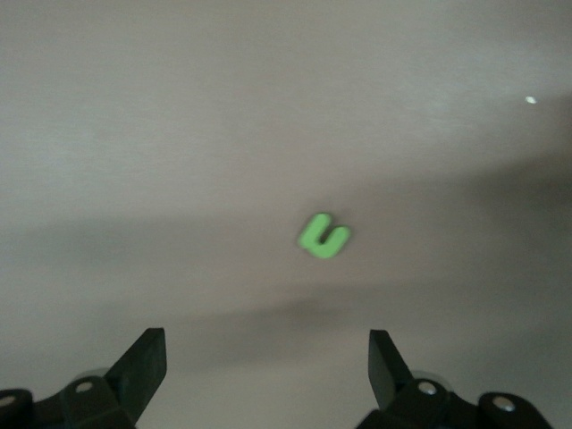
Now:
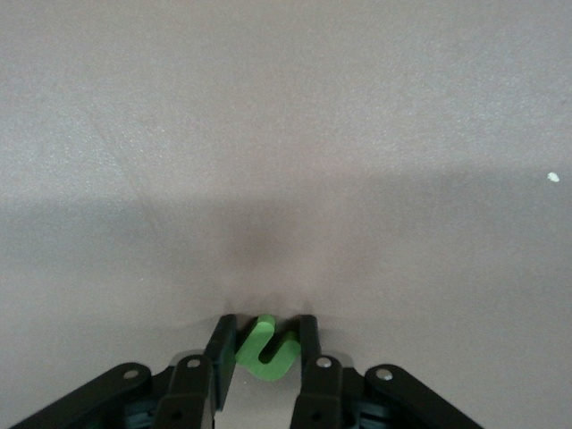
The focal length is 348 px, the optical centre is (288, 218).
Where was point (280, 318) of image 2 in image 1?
[331, 213]
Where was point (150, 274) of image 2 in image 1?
[240, 186]
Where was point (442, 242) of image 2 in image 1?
[451, 152]
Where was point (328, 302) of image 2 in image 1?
[369, 200]
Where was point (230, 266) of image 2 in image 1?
[298, 177]
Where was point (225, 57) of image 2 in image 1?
[292, 25]
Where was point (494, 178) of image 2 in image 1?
[487, 103]
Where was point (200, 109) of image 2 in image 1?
[275, 63]
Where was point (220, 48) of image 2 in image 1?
[288, 18]
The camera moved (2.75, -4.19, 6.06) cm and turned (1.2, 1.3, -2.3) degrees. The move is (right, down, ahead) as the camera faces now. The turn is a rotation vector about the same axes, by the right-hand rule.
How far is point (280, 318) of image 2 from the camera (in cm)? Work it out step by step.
In image 1: (331, 213)
Lens distortion: small
Corrected for the turn = (331, 213) rotated by (-1.2, -1.3, 2.3) degrees = (323, 222)
Shift in y = 222 − 318 = -96 px
Pixels from centre = 222 − 218 = 4 px
Depth = (focal length × move down − pixels from centre × move ahead) ÷ shift = (348 × (-4.19) − 4 × 6.06) ÷ (-96) = (-1458.12 − 24.24) ÷ (-96) = -1482.36 ÷ (-96) = 15.4 cm
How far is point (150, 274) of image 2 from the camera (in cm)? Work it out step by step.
In image 1: (240, 186)
Lens distortion: small
Corrected for the turn = (240, 186) rotated by (-1.2, -1.3, 2.3) degrees = (233, 191)
Shift in x = 233 − 150 = 83 px
Pixels from centre = 233 − 288 = -55 px
Depth = (focal length × move right − pixels from centre × move ahead) ÷ shift = (348 × 2.75 − (-55) × 6.06) ÷ 83 = (957 − (-333.3)) ÷ 83 = 1290.3 ÷ 83 = 15.5 cm
